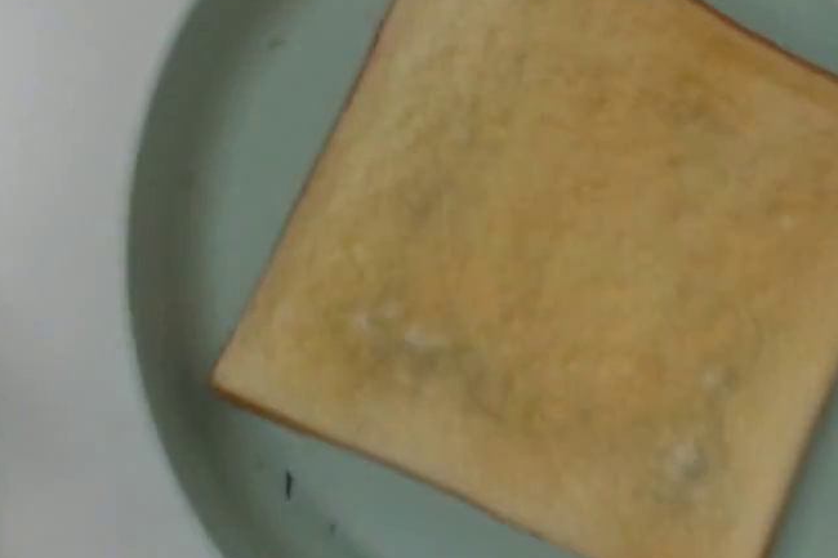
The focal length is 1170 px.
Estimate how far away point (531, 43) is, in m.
0.232
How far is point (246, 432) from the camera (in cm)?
23.4
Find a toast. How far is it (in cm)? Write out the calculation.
Pixel: (611, 193)
Endpoints: (475, 504), (709, 8)
Apparent size = sqrt((709 - 475)**2 + (504 - 8)**2) = 548 px
Actual size ~ 11.1 cm
Distance from the camera = focal length * actual size / apparent size = 1170 * 11.1 / 548 = 23.7 cm
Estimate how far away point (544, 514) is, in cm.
22.9
